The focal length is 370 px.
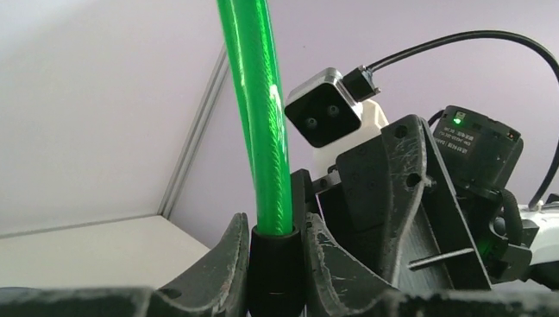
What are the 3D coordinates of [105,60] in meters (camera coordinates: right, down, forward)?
(-0.325, -0.181, 0.703)

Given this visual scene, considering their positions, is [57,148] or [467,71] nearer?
[57,148]

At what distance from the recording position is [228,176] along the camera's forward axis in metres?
0.986

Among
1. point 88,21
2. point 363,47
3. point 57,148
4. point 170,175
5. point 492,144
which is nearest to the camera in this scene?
point 492,144

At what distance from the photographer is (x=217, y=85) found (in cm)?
99.5

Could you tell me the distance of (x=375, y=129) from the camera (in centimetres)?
24.1

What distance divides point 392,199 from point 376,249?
0.040 meters

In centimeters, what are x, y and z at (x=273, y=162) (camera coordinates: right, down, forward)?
(-0.2, 0.1, 10.4)

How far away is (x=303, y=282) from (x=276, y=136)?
0.132 ft

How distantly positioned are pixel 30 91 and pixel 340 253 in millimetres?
677

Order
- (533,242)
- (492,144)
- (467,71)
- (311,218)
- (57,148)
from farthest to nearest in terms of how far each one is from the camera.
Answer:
(467,71)
(57,148)
(533,242)
(492,144)
(311,218)

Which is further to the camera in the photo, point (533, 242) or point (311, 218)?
point (533, 242)

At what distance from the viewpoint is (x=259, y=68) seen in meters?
0.097

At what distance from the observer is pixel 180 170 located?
3.367ft

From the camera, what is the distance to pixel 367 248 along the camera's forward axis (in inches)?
8.23

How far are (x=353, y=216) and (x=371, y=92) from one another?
8.3cm

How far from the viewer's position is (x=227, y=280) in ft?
0.267

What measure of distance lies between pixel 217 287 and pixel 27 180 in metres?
0.738

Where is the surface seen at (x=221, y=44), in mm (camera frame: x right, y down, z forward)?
(-148, -288, 958)

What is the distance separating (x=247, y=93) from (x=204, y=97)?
0.923 metres

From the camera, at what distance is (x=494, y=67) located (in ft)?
2.435

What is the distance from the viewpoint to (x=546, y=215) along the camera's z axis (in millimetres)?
375

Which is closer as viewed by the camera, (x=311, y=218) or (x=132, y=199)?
(x=311, y=218)
